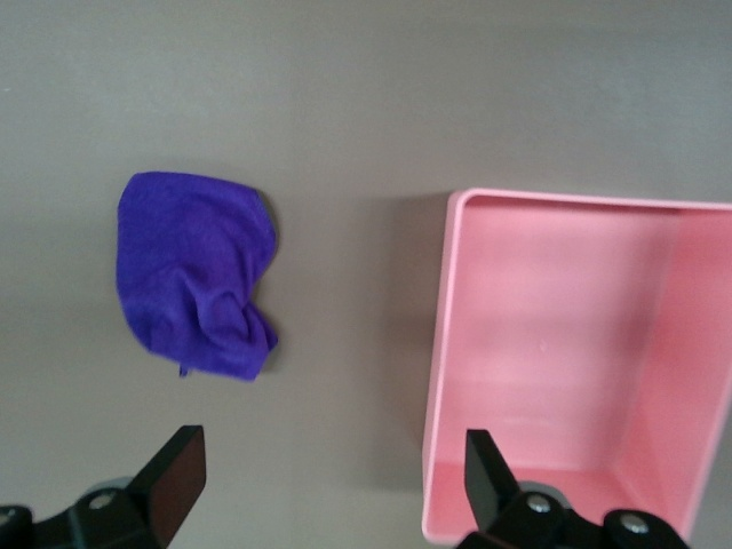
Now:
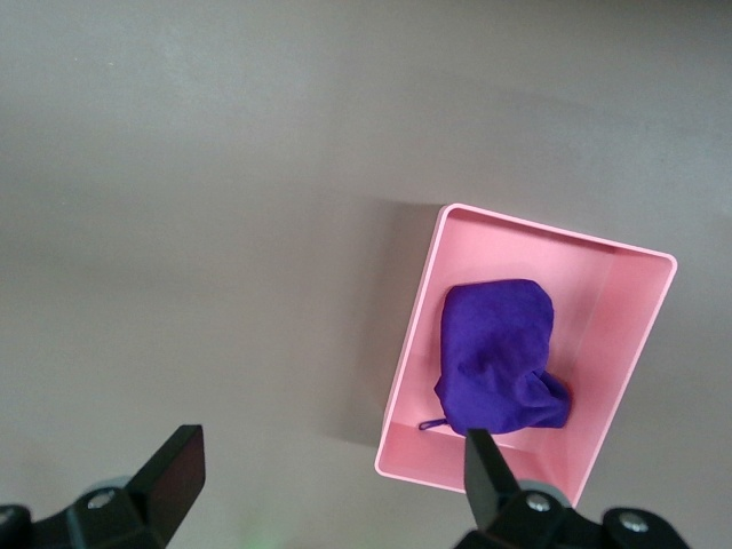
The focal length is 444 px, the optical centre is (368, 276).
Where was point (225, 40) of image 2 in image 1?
[141, 33]
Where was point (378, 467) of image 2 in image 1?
[425, 528]
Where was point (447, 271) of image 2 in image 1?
[474, 274]
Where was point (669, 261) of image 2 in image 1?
out of view
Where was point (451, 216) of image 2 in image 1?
[468, 206]
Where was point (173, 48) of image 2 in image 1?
[79, 56]
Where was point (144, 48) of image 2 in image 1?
[43, 62]
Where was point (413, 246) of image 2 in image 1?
[423, 249]
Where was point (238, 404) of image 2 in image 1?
[247, 469]
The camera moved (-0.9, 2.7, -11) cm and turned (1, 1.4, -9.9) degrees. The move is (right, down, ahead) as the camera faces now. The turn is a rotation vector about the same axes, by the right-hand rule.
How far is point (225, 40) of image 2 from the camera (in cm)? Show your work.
Same point in image 1: (141, 33)
Lens distortion: small
Without the rotation = (141, 33) rotated by (-1, -1.4, 9.9) degrees = (174, 4)
Shift in x = 174 - 225 = -51 px
Pixels from centre = 174 - 368 = -194 px
Depth = (focal length * move right - pixels from centre * move ahead) / shift = (444 * (-0.9) - (-194) * (-11)) / (-51) = (-399.6 - 2134) / (-51) = -2533.6 / (-51) = 49.7 cm
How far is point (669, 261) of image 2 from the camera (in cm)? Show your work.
Same point in image 1: out of view, so can't triangulate
Depth by eye ≈ 44.2 cm
